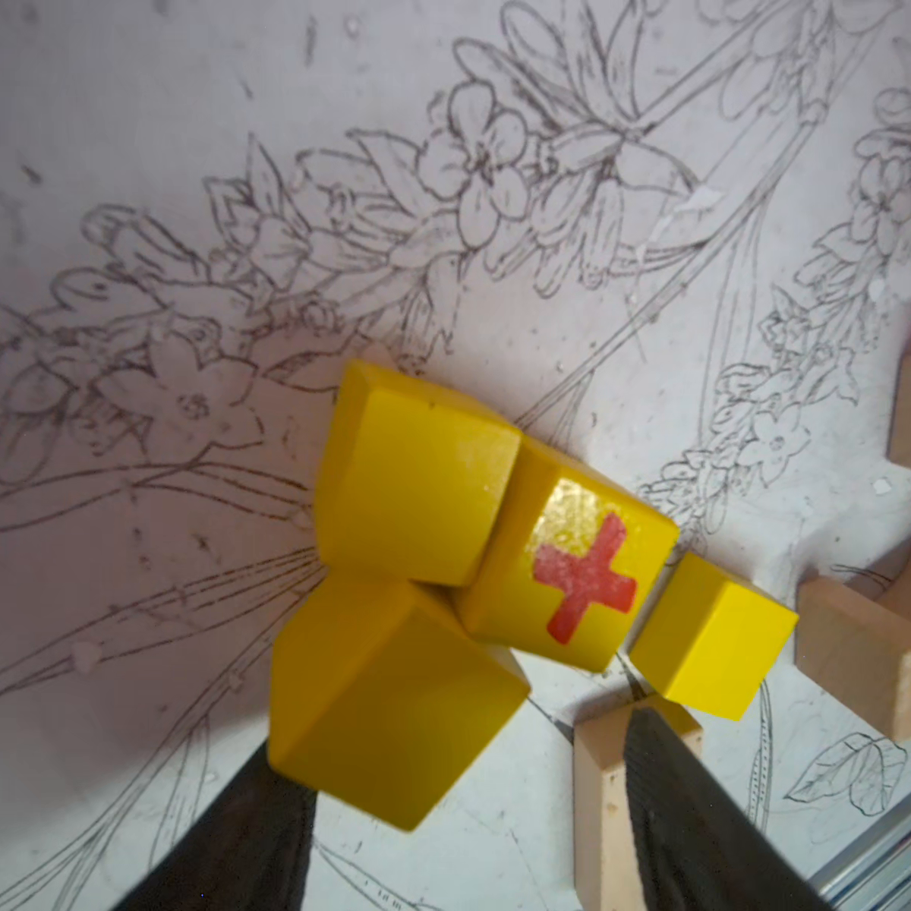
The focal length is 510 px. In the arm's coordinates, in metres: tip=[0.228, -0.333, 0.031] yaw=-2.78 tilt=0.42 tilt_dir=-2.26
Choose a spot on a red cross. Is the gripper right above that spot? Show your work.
Red cross: pixel (591, 583)
Going straight down, the gripper lands at: (444, 663)
Gap right in the picture: about 0.016 m
Gap up in the picture: about 0.031 m
Picture right, in the arm's axes = (cos(yaw), sin(yaw)) = (cos(-2.78), sin(-2.78)) = (-0.935, -0.354)
Picture up, in the arm's axes = (-sin(yaw), cos(yaw)) = (0.354, -0.935)
Move = gap right * picture right + gap up * picture up = 0.016 * (-0.935, -0.354) + 0.031 * (0.354, -0.935) = (-0.004, -0.035) m
Target = tip + move = (0.228, -0.333) + (-0.004, -0.035) = (0.224, -0.368) m
Distance to move = sqrt((-0.004)^2 + (-0.035)^2) = 0.035 m
Lined up (within 0.02 m)? 0.035 >= 0.02, so no
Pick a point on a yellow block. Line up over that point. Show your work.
Yellow block: pixel (393, 697)
Going straight down, the gripper lands at: (444, 663)
Gap right in the picture: about -0.017 m
Gap up in the picture: about 0.020 m, ignoring height (the point only appears below the landing spot because of the viewpoint)
Picture right, in the arm's axes = (cos(yaw), sin(yaw)) = (cos(-2.78), sin(-2.78)) = (-0.935, -0.354)
Picture up, in the arm's axes = (-sin(yaw), cos(yaw)) = (0.354, -0.935)
Move = gap right * picture right + gap up * picture up = -0.017 * (-0.935, -0.354) + 0.020 * (0.354, -0.935) = (0.023, -0.013) m
Target = tip + move = (0.228, -0.333) + (0.023, -0.013) = (0.251, -0.346) m
Distance to move = sqrt(0.023^2 + (-0.013)^2) = 0.026 m
Lined up before the move (within 0.02 m)? 0.026 >= 0.02, so no
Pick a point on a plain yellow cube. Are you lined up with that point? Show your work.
Plain yellow cube: pixel (717, 631)
Going straight down, the gripper lands at: (444, 663)
Gap right in the picture: about 0.062 m
Gap up in the picture: about 0.003 m
Picture right, in the arm's axes = (cos(yaw), sin(yaw)) = (cos(-2.78), sin(-2.78)) = (-0.935, -0.354)
Picture up, in the arm's axes = (-sin(yaw), cos(yaw)) = (0.354, -0.935)
Move = gap right * picture right + gap up * picture up = 0.062 * (-0.935, -0.354) + 0.003 * (0.354, -0.935) = (-0.057, -0.025) m
Target = tip + move = (0.228, -0.333) + (-0.057, -0.025) = (0.171, -0.358) m
Distance to move = sqrt((-0.057)^2 + (-0.025)^2) = 0.062 m
Lined up (within 0.02 m)? 0.062 >= 0.02, so no
